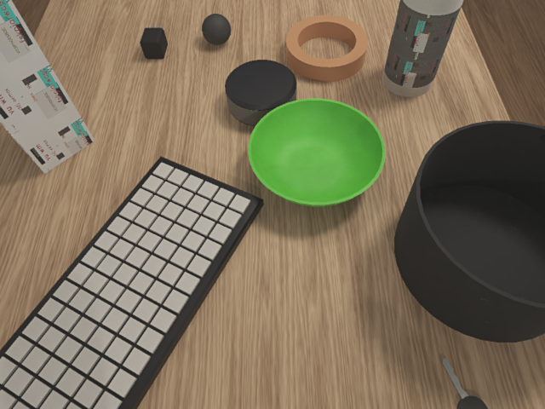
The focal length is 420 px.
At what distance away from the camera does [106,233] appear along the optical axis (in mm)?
410

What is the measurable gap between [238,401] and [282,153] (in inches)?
10.06

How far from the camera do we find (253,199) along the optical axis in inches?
16.85

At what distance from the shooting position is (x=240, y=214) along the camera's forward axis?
419 millimetres

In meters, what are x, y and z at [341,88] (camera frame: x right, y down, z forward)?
(0.088, -0.147, 0.530)

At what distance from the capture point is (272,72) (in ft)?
1.635

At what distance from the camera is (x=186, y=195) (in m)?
0.430

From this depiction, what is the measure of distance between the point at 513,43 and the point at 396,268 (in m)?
1.786

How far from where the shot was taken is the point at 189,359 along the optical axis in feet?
1.181

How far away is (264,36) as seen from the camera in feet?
1.937

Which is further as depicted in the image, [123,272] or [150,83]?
[150,83]

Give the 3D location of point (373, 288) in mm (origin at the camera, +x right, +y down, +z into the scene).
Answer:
(94, 78, 388)

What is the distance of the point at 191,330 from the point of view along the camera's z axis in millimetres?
373

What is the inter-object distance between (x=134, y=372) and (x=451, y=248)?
307 millimetres

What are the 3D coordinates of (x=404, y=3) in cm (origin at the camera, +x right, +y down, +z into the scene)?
(13.8, -21.0, 43.8)

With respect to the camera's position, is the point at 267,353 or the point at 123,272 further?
the point at 123,272

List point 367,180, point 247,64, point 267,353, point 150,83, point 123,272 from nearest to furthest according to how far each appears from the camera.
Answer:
point 267,353 → point 123,272 → point 367,180 → point 247,64 → point 150,83

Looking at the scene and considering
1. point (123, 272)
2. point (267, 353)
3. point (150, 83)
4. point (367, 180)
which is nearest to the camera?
point (267, 353)

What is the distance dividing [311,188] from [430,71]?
0.667 ft

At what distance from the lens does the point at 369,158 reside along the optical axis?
0.442 metres

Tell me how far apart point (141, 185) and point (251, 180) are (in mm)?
117

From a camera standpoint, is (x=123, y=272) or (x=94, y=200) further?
(x=94, y=200)

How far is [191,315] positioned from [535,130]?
342mm
